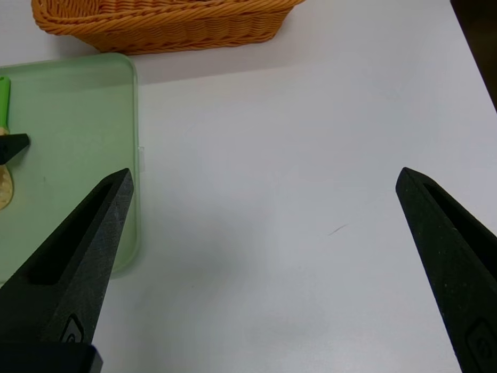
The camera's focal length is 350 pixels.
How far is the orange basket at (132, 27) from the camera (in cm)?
37.5
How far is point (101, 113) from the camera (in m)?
0.407
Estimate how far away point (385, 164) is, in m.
0.370
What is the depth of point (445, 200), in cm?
9.4
